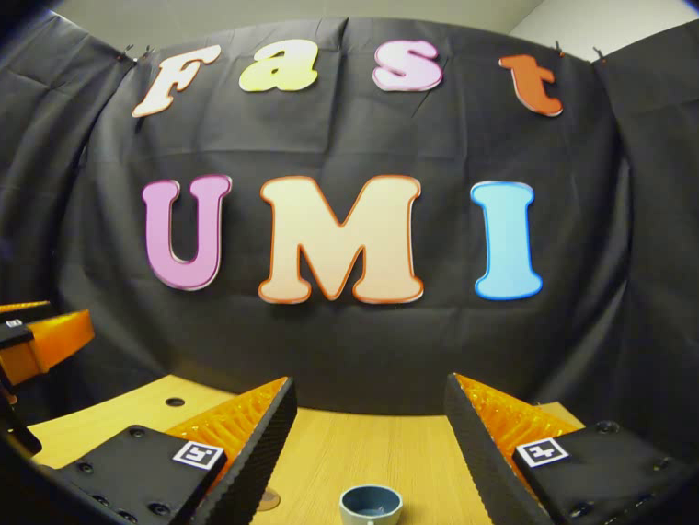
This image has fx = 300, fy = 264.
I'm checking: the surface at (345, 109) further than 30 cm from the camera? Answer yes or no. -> Yes
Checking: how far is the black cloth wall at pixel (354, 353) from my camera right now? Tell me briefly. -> Somewhere near 66.9 cm.
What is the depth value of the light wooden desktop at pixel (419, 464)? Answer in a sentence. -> Its depth is about 43.0 cm.
